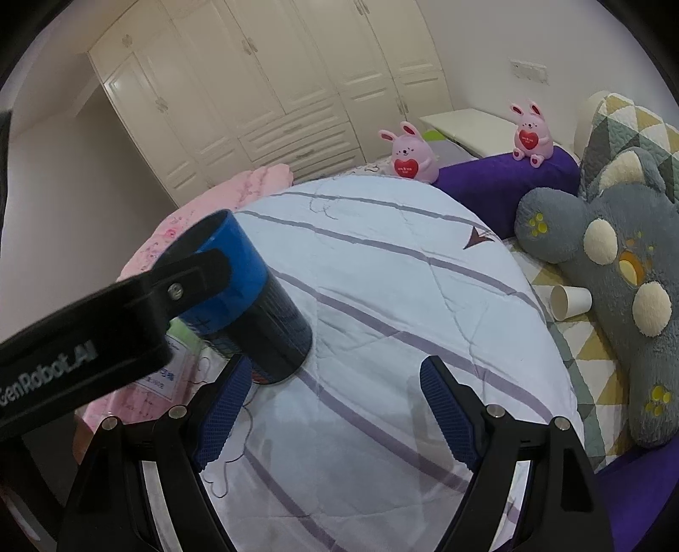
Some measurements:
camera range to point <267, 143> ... 1643 millimeters
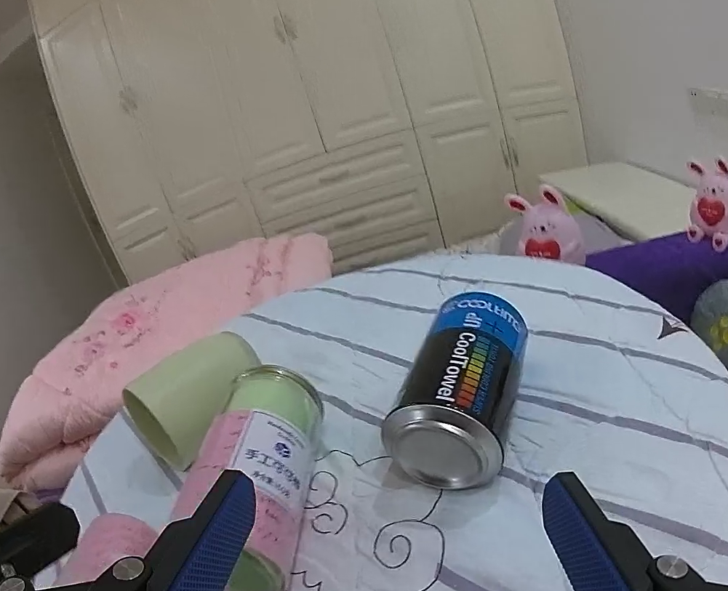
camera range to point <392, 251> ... 2108 millimeters
